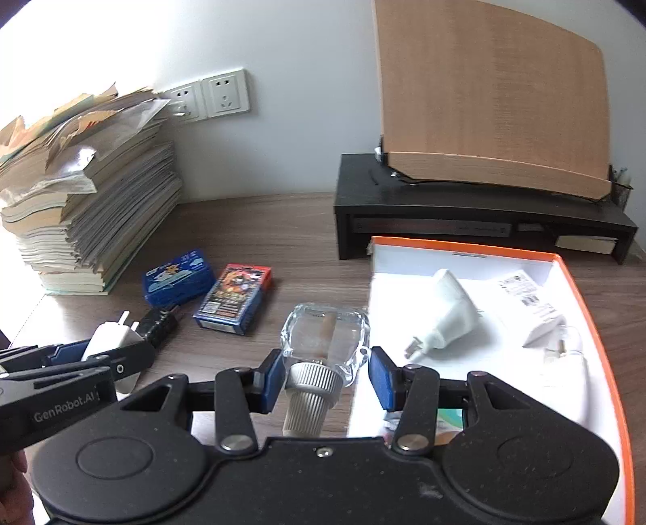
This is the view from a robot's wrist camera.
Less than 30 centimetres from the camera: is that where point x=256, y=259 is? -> no
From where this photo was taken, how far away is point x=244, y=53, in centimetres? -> 38.9 centimetres
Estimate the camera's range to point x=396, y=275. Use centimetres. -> 34.4 centimetres
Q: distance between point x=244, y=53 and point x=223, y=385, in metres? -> 0.530 metres
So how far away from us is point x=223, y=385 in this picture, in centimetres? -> 8.5 centimetres
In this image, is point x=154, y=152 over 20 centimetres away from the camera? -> yes
